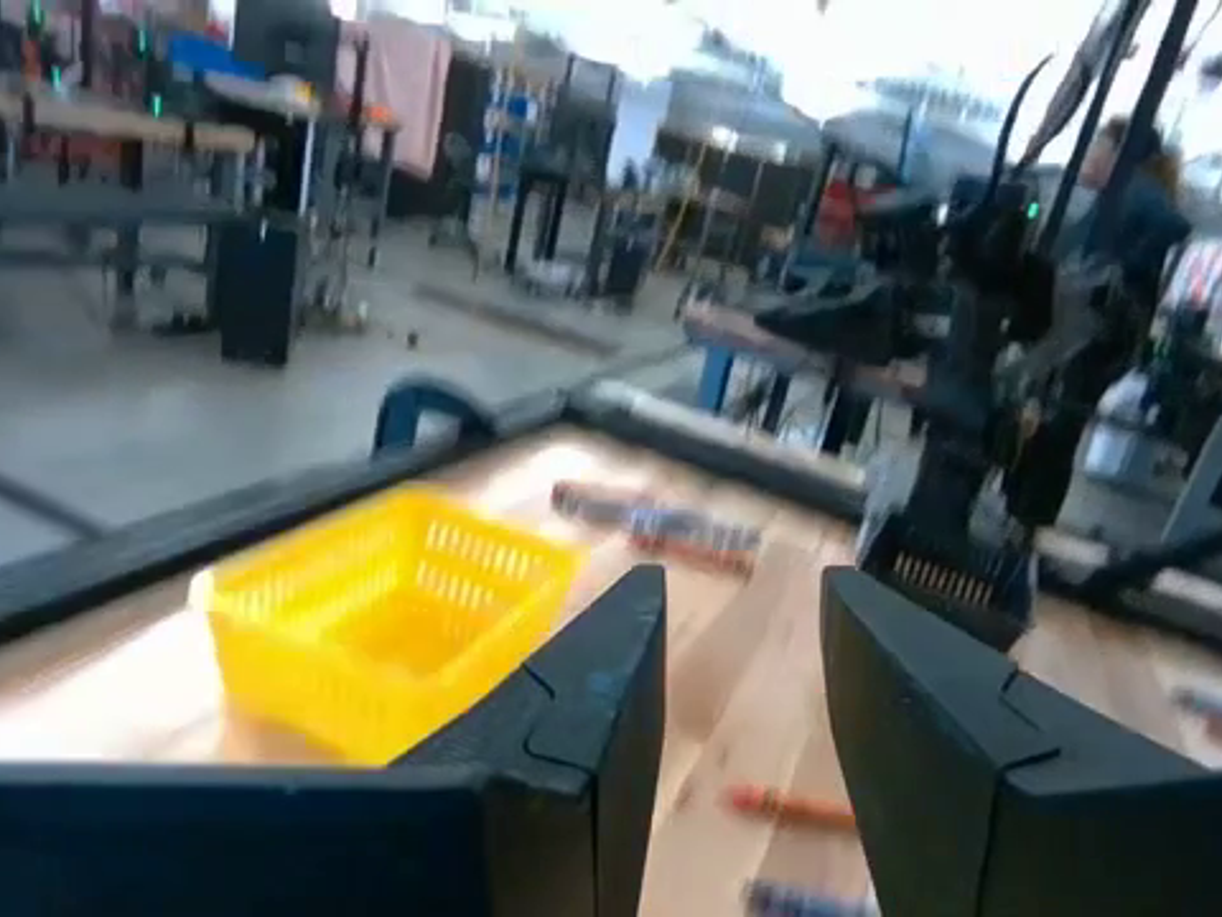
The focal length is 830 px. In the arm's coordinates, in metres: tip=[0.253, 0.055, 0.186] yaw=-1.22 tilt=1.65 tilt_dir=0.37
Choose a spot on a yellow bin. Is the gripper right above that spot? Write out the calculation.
Yellow bin: at (380, 612)
Where the gripper would land: below the image
Gap right in the image ≈ -0.129 m
Gap up in the image ≈ 0.293 m
Image right, in the arm's axes = (cos(yaw), sin(yaw)) = (cos(-1.22), sin(-1.22)) = (0.344, -0.939)
Image up, in the arm's axes = (-sin(yaw), cos(yaw)) = (0.939, 0.344)
Move = gap right × image right + gap up × image up = -0.129 × (0.344, -0.939) + 0.293 × (0.939, 0.344) = (0.231, 0.222) m
Goal = tip + move = (0.253, 0.055) + (0.231, 0.222) = (0.484, 0.277) m
Distance to move = √(0.231² + 0.222²) = 0.320 m
Lined up (within 0.02 m)? 0.320 ≥ 0.02, so no
